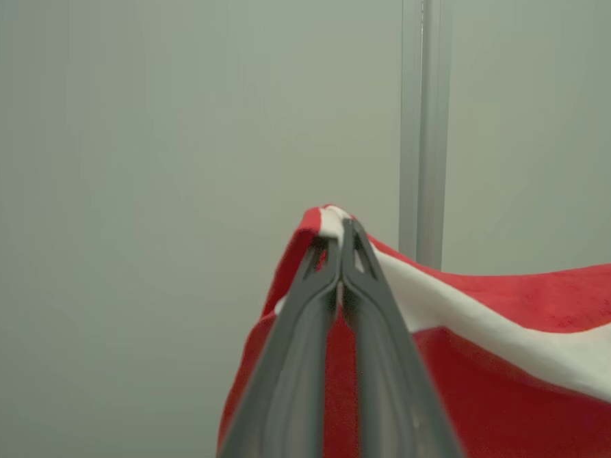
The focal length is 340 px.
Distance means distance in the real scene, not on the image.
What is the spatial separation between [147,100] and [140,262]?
0.627ft

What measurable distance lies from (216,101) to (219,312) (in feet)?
0.86

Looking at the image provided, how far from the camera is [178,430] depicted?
1.495 feet

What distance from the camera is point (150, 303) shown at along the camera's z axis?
0.42m

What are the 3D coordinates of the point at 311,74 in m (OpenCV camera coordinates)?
(0.008, -0.196, 0.417)

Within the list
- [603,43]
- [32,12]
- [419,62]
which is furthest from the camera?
[603,43]

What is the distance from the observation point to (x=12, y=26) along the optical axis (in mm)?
351

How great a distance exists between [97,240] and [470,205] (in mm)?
502

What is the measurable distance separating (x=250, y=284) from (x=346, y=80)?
0.966 ft

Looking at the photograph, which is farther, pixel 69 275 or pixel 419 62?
pixel 419 62

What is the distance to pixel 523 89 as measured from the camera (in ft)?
1.56

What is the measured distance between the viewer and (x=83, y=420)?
43.0cm

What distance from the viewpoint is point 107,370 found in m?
0.43

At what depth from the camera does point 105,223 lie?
1.308ft

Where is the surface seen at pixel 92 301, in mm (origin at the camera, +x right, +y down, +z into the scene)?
(-253, 86, 409)

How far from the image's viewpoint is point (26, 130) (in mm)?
369

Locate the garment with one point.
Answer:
(571,304)
